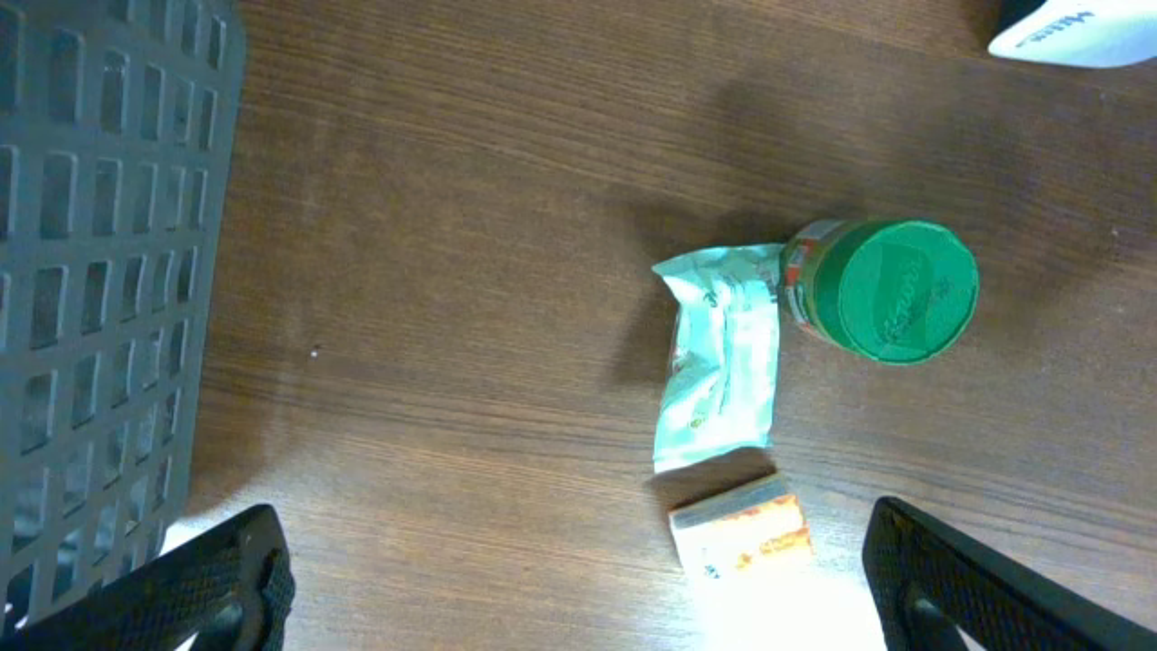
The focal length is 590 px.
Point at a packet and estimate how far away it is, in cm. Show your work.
Position in the image: (720, 279)
Edge pixels: (717, 249), (719, 455)
Size in pixels = √((719 - 717)² + (455 - 249)²) = 206 px
True size ≈ 11.3 cm
Depth = focal length × true size / size in pixels = 590 × 11.3 / 206 = 32.4 cm
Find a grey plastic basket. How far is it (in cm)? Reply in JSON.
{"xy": [118, 66], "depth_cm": 21.5}
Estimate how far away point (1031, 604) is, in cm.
6.3
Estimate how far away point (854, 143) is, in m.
0.336
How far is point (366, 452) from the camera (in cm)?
35.4
